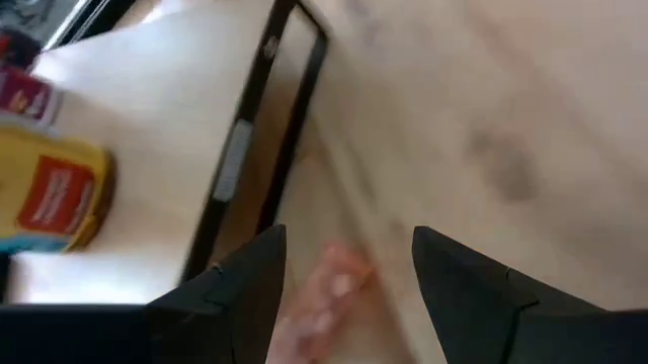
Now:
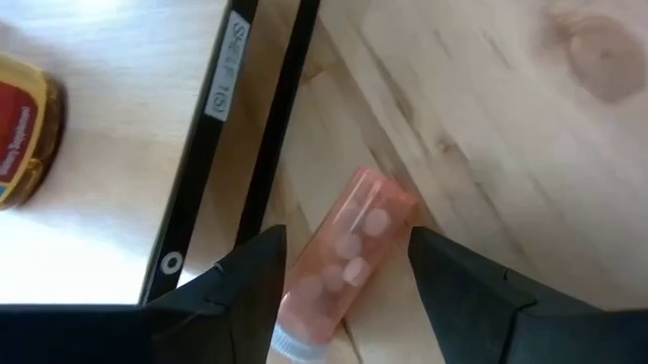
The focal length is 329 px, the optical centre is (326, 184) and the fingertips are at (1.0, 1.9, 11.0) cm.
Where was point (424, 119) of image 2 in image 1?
[381, 205]
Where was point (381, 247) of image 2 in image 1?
[347, 304]
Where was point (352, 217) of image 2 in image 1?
[325, 280]
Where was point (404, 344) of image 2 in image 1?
out of view
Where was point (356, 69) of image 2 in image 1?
[337, 156]
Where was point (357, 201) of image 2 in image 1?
[330, 266]
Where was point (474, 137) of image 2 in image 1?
[416, 220]
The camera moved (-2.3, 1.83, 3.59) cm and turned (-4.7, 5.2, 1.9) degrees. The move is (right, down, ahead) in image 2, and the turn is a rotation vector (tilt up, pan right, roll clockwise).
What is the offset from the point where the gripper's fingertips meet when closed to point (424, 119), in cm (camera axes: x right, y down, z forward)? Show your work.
Match in image 1: (381, 205)
Lens distortion: small
Without the rotation = (381, 205) rotated by (4.7, -5.2, -1.9) degrees = (351, 177)
Shift in x = 351 - 424 = -73 px
Pixels from centre = 351 - 326 = 25 px
Depth = (focal length × move right - pixels from centre × move ahead) / shift = (329 × (-2.3) - 25 × 3.59) / (-73) = (-756.7 - 89.75) / (-73) = -846.45 / (-73) = 11.6 cm
Right of the camera = (x - centre x) × depth / focal length = (424 - 326) × 11.6 / 329 = 3.5 cm
Down from the camera = (y - centre y) × depth / focal length = (119 - 184) × 11.6 / 329 = -2.3 cm
From the fingertips = (right, down, depth) - fingertips = (3.5, -2.3, 11.6) - (1.0, 1.9, 11.0) = (2.5, -4.2, 0.6) cm
Between the fingers? no
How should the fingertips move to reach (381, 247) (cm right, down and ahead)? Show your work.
Match in image 1: (347, 304)
Lens distortion: small
Without the rotation = (347, 304) rotated by (4.7, -5.2, -1.9) degrees = (320, 274)
Shift in x = 320 - 381 = -61 px
Pixels from centre = 320 - 326 = -6 px
Depth = (focal length × move right - pixels from centre × move ahead) / shift = (329 × (-2.3) - (-6) × 3.59) / (-61) = (-756.7 - (-21.54)) / (-61) = -735.16 / (-61) = 12.1 cm
Right of the camera = (x - centre x) × depth / focal length = (381 - 326) × 12.1 / 329 = 2.0 cm
Down from the camera = (y - centre y) × depth / focal length = (247 - 184) × 12.1 / 329 = 2.3 cm
From the fingertips = (right, down, depth) - fingertips = (2.0, 2.3, 12.1) - (1.0, 1.9, 11.0) = (1.0, 0.4, 1.1) cm
Between the fingers? maybe
